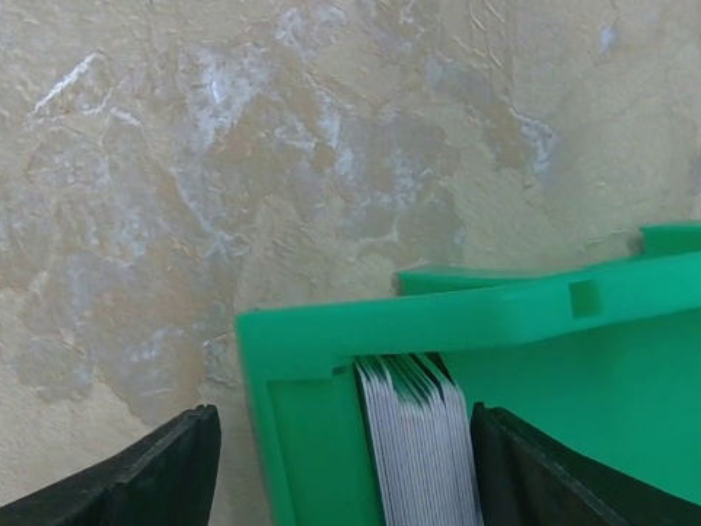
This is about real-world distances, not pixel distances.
Q: what is distance between the spot at pixel (688, 338) and the spot at pixel (423, 338)
A: Roughly 147mm
Q: what is distance between the spot at pixel (506, 397) and the spot at pixel (267, 408)
A: Roughly 92mm
Q: what is distance between the spot at pixel (187, 488) and the spot at pixel (490, 80)
A: Roughly 149mm
Q: What distance is the spot at pixel (187, 488) from the camera at?
A: Roughly 113mm
Q: How far is the spot at pixel (267, 408) from me, looking through this camera?
A: Roughly 139mm
Q: Give me the range from the camera to the spot at pixel (490, 80).
A: Roughly 199mm
